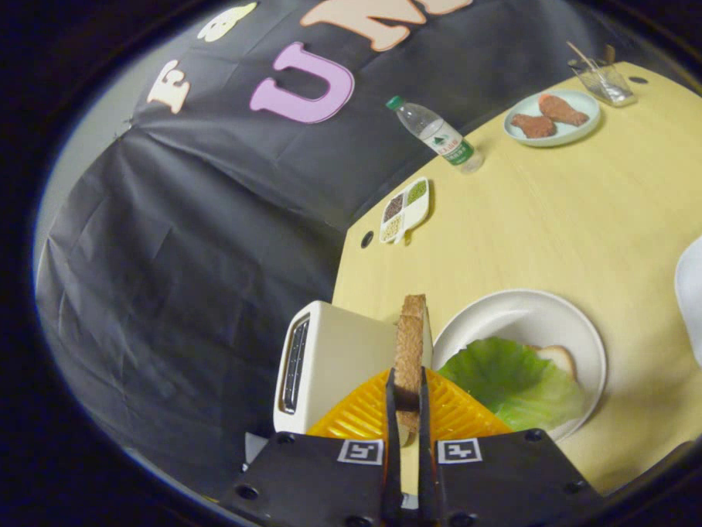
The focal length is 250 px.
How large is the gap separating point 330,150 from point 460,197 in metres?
0.524

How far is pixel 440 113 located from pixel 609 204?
0.590 m

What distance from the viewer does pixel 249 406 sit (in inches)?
28.79

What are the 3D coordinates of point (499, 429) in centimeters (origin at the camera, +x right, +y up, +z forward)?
(5.1, -7.4, 6.4)

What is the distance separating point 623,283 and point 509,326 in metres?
0.139

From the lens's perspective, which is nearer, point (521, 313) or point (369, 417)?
point (369, 417)

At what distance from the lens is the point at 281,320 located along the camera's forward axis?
34.19 inches

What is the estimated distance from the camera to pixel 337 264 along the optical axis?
0.996 m

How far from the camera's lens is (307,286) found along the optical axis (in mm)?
934

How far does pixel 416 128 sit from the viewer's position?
0.390 metres

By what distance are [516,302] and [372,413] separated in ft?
0.716

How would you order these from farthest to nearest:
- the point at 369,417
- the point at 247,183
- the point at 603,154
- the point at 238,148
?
the point at 247,183, the point at 238,148, the point at 603,154, the point at 369,417

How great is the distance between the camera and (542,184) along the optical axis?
279 millimetres

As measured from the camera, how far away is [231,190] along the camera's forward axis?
2.828 ft

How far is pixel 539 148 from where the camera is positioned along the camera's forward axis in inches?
12.21

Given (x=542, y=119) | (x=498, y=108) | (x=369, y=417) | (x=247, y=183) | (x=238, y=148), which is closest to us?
(x=369, y=417)

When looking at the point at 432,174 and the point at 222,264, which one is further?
the point at 222,264

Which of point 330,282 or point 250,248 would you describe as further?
point 330,282

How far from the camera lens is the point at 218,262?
2.667 feet

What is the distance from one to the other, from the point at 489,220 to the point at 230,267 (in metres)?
0.808

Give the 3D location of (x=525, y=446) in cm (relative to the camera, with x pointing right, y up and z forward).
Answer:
(5.0, -6.8, 4.5)

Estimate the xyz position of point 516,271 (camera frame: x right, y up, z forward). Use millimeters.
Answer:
(197, -9, 260)

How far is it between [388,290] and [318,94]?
68.0 cm
